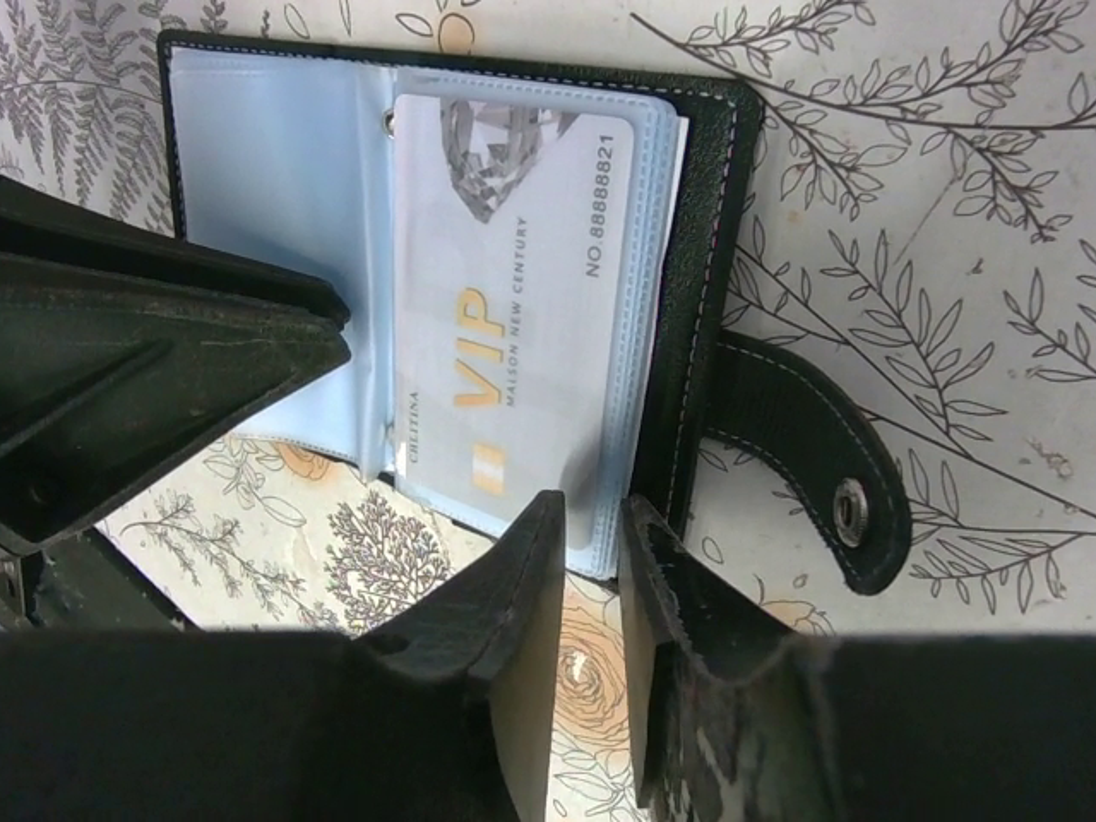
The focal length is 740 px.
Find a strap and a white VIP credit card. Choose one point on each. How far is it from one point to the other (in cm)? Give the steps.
Strap: pixel (781, 411), depth ~ 13.2 cm
White VIP credit card: pixel (514, 172), depth ~ 13.8 cm
Offset across the image ~ 6.6 cm
Depth offset = 13.8 - 13.2 = 0.6 cm
Total distance = sqrt(offset across the image**2 + depth offset**2) = sqrt(6.6**2 + 0.6**2) = 6.6 cm
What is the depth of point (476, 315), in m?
0.152
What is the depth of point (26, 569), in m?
0.342
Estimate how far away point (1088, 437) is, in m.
0.111
